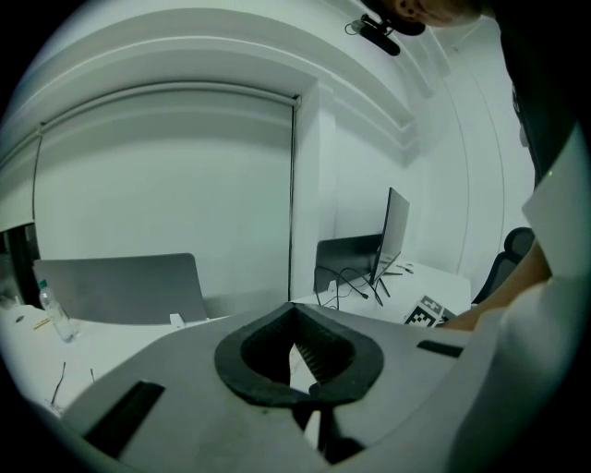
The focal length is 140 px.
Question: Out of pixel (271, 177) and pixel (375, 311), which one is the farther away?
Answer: pixel (271, 177)

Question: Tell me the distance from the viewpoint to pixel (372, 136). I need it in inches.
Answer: 27.7 inches

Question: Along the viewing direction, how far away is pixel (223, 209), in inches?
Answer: 23.4 inches

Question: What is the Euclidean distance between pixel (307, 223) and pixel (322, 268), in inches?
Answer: 8.7 inches

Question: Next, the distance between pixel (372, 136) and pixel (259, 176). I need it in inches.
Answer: 29.8 inches

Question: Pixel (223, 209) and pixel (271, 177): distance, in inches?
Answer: 11.0 inches

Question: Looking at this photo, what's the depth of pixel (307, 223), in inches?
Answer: 25.6 inches

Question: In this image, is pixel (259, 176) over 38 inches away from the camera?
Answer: no

